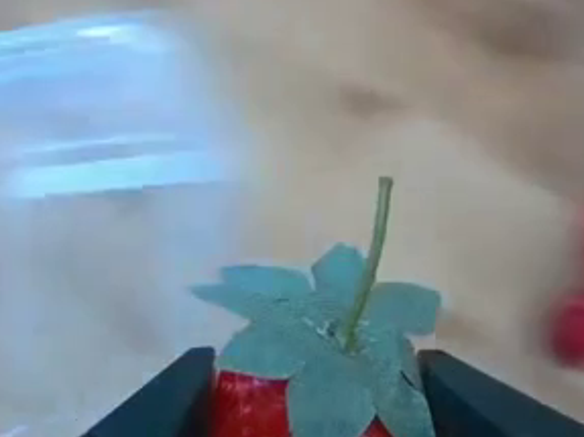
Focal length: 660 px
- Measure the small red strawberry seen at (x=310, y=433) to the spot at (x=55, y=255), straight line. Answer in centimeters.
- I'd say 22.2 cm.
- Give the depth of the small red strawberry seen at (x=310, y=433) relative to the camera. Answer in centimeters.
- About 9.2 cm.
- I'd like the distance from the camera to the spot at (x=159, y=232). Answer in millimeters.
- Around 264 mm.
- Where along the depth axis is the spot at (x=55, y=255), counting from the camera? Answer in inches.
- Estimated at 11.3 in.
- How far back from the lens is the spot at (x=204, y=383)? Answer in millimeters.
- Around 89 mm.
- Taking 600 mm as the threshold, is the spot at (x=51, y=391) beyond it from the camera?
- No
